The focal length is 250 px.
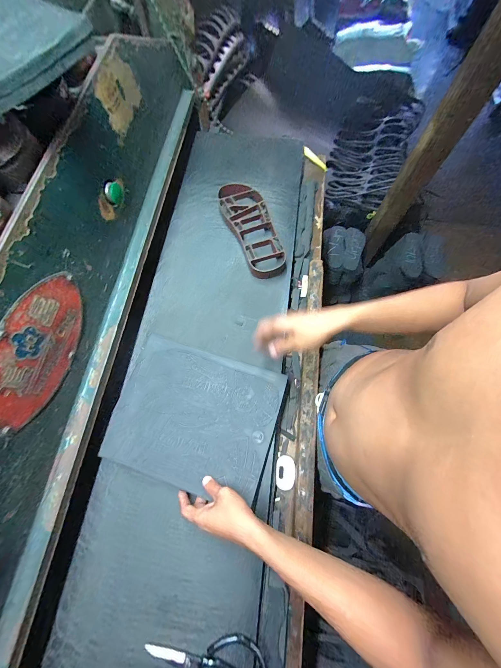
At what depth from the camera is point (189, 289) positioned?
0.627 meters

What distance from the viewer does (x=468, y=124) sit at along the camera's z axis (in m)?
0.879

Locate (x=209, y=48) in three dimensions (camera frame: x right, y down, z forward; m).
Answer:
(-0.205, -1.429, 1.227)

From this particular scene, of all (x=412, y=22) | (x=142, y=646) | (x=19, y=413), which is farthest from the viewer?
(x=412, y=22)

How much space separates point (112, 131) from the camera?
0.452 meters

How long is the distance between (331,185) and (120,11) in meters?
1.350

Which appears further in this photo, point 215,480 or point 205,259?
point 205,259

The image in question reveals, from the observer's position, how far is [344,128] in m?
1.797

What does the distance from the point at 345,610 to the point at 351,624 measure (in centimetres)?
1.2

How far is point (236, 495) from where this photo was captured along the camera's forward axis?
1.343 ft

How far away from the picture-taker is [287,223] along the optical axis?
2.220ft

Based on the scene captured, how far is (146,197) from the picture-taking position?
57.4cm

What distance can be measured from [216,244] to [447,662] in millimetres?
760

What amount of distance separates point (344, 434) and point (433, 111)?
2.476 meters

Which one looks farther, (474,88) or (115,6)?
(474,88)

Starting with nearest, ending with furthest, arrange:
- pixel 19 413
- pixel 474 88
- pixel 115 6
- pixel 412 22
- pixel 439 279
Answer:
pixel 19 413 → pixel 115 6 → pixel 474 88 → pixel 439 279 → pixel 412 22

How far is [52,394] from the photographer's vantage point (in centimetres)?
38.2

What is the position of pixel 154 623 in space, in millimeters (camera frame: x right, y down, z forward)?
(-163, 489, 414)

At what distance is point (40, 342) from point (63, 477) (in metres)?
0.228

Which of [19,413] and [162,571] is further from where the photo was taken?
[162,571]

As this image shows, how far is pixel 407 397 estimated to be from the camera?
0.296m

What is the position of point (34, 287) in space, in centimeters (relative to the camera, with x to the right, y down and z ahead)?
(-29.9, -6.4, 33.9)

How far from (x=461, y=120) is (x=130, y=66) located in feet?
3.482
